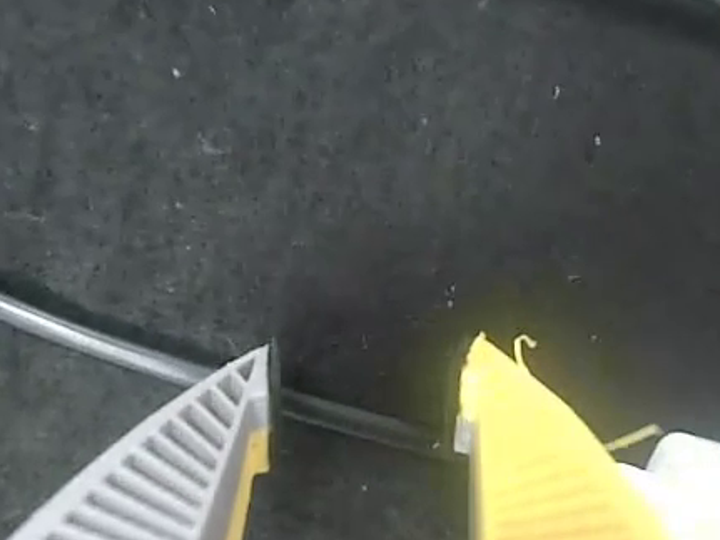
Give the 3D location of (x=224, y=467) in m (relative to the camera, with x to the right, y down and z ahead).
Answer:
(-0.017, 0.025, 0.097)

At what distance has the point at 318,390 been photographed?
0.13m

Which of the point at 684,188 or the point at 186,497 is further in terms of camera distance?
the point at 684,188

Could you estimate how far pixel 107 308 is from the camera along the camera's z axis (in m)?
0.12

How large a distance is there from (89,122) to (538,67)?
0.07 metres

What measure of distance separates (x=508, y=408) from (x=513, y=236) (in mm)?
33

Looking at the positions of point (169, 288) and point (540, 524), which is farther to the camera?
point (169, 288)

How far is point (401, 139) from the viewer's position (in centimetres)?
12.4

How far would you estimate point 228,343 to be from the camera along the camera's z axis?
126 millimetres

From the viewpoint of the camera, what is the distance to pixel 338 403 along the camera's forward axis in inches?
5.10

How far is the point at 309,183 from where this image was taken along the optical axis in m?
0.12

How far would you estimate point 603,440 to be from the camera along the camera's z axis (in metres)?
0.14

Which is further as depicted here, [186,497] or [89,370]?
[89,370]

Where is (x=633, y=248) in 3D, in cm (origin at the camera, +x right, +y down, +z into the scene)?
(4.7, -0.4, 13.0)

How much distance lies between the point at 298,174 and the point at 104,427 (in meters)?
0.05

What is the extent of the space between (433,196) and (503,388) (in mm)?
34

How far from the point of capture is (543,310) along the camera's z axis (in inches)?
5.12
